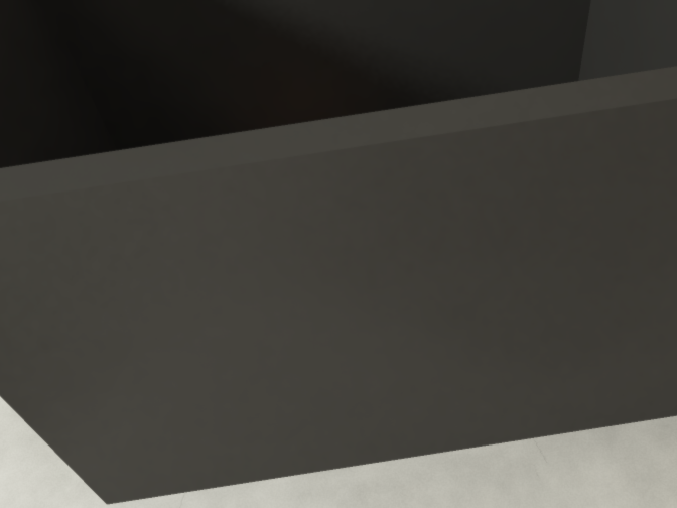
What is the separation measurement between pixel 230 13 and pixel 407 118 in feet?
0.674

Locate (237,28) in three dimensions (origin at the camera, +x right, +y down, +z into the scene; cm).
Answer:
(-5.2, -11.6, 40.8)

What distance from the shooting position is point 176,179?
0.745 feet

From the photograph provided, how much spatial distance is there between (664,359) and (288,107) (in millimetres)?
242

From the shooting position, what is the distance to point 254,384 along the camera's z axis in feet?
1.059

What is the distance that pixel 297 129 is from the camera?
231mm

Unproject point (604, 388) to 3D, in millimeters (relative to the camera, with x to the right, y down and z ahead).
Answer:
(123, 62, 359)

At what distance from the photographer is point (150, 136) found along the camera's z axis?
1.510ft

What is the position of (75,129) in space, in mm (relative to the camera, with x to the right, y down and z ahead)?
(-132, -62, 400)

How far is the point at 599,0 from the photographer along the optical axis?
40.1 cm

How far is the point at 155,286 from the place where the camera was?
0.870ft

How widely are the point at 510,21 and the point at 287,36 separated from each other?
0.392 ft

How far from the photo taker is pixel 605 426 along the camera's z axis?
39.3 cm

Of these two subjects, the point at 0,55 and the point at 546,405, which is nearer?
the point at 0,55

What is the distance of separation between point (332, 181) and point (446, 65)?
0.757 ft

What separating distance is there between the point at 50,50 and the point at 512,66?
0.801 feet

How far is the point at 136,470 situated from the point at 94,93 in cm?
20.0

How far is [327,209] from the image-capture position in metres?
0.243

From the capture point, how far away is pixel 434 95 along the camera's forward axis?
45.6 cm
